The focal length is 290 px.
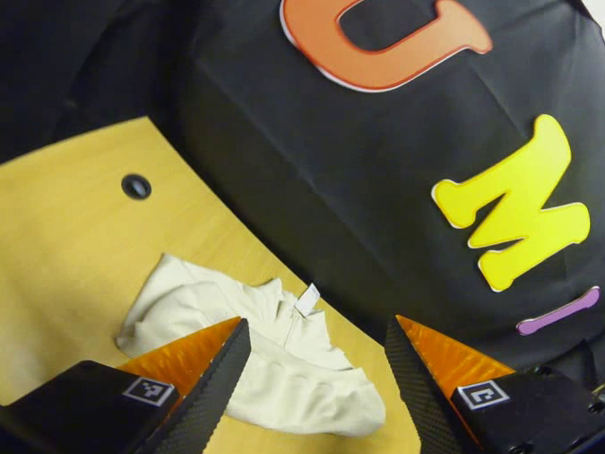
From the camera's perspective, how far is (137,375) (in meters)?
0.075

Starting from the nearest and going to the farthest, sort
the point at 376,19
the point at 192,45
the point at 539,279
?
the point at 376,19 → the point at 192,45 → the point at 539,279

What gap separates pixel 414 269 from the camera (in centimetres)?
55.5

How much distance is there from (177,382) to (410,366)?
0.092 m

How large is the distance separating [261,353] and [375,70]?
53.1cm

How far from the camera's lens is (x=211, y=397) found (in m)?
0.087

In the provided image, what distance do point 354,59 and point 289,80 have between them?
0.364ft

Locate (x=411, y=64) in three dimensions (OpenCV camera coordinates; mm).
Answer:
(163, -280, 348)

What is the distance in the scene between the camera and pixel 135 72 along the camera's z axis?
17.91 inches

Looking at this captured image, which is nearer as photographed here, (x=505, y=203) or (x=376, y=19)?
(x=376, y=19)

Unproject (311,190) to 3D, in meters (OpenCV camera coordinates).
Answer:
(0.016, -0.073, 0.506)

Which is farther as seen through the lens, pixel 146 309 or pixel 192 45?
pixel 192 45

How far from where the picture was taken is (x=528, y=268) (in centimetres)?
49.1

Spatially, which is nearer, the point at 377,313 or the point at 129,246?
the point at 129,246

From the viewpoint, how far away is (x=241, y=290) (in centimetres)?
46.9

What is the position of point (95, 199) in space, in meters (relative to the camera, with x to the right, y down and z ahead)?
(-0.313, -0.039, 0.348)

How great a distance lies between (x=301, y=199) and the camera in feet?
1.713

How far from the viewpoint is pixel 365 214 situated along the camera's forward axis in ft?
1.667

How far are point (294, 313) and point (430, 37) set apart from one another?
59.8 cm

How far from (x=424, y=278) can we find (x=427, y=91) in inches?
16.60

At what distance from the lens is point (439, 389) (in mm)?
76

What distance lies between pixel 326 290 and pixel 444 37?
621 millimetres

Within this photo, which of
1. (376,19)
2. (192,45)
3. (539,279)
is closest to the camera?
(376,19)
